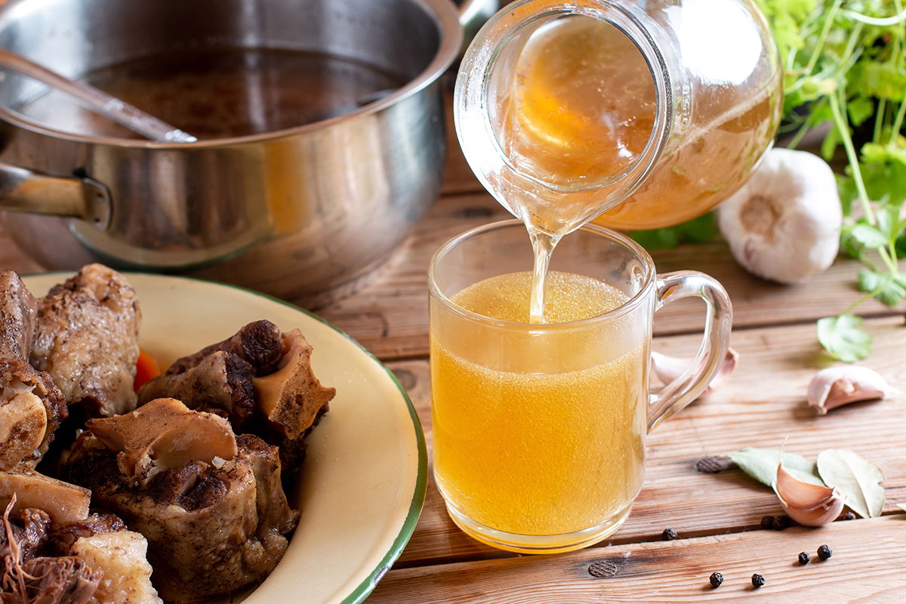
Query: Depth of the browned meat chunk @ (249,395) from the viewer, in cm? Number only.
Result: 52.6
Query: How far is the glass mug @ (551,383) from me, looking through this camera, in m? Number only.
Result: 0.493
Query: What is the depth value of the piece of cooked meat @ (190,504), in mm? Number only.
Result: 478
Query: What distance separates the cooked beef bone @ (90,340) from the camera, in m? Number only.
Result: 0.547
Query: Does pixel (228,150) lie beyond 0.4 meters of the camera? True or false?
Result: true
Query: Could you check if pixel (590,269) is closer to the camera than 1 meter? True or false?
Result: true
